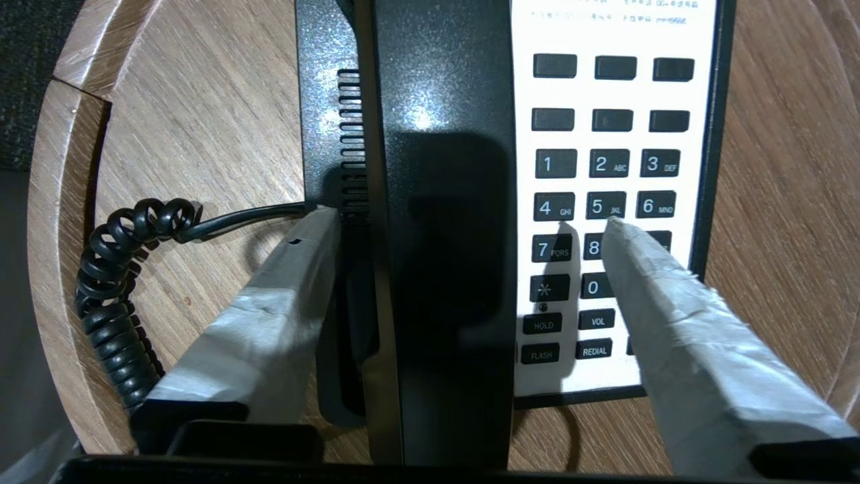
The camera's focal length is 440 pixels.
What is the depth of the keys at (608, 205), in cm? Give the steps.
Real size ≈ 1.3 cm
Edge pixels: (586, 205), (625, 205)
Size in pixels = 625 - 586 = 39 px
Distance = focal length × real size / size in pixels = 440 × 1.3 / 39 = 14.7 cm
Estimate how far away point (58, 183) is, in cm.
16.6
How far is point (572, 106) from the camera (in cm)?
13.5
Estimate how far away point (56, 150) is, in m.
0.164
